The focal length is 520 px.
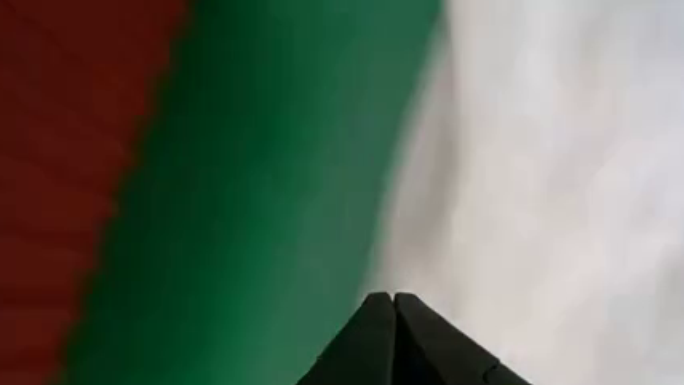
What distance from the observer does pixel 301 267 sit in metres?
0.280

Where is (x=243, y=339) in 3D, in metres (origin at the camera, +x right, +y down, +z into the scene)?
(-0.053, 0.080, 0.275)

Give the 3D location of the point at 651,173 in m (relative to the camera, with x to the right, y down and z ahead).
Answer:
(0.121, -0.007, 0.206)

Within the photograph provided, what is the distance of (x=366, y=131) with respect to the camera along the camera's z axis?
0.959 feet

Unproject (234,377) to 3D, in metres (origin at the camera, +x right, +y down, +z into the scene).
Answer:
(-0.058, 0.100, 0.271)

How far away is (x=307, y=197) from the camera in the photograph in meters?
0.288

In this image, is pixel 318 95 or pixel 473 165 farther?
pixel 318 95

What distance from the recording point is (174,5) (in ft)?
1.041

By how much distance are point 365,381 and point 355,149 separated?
23.0 centimetres

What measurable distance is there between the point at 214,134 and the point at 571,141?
19.2 centimetres

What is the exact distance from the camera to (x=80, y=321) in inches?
11.42

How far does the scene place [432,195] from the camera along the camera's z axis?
0.212m

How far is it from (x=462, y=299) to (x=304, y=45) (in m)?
0.182

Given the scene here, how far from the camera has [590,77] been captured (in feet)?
0.713

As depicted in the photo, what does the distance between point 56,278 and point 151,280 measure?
4.8 centimetres

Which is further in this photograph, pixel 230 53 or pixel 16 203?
pixel 230 53

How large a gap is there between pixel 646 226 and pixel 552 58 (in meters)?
0.077

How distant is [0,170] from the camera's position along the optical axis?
0.690 feet

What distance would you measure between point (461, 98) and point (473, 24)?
1.38 inches

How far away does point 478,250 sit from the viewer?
202 mm
